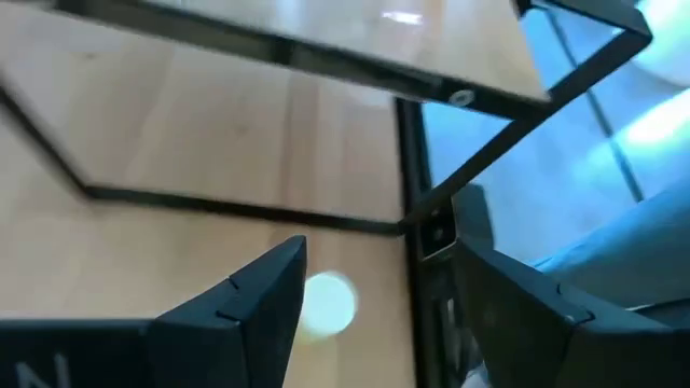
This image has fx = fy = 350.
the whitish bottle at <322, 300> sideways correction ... 2.1 centimetres left
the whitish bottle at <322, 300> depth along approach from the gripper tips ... 3.2 centimetres
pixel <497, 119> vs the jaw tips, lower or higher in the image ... higher
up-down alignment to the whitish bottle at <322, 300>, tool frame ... 3.9 centimetres down
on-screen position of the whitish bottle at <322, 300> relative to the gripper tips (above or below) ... below
